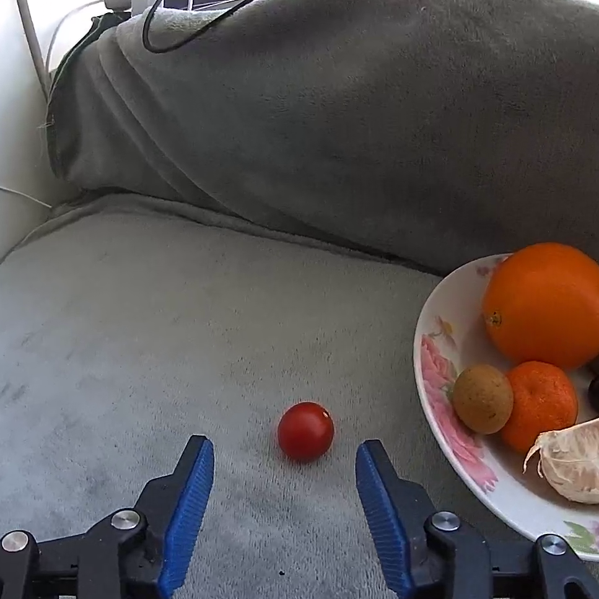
Q1. What's the actual width across the red cherry tomato at [307, 425]?
1) 15 millimeters
2) 25 millimeters
A1. 2)

Q2. Distance of the floral plate from the lens?
1) 171 millimeters
2) 121 millimeters
A2. 1)

Q3. what is distance between the floral plate at [451, 341] and the grey covered hump at [434, 120]
1) 161 millimeters
2) 114 millimeters
A3. 2)

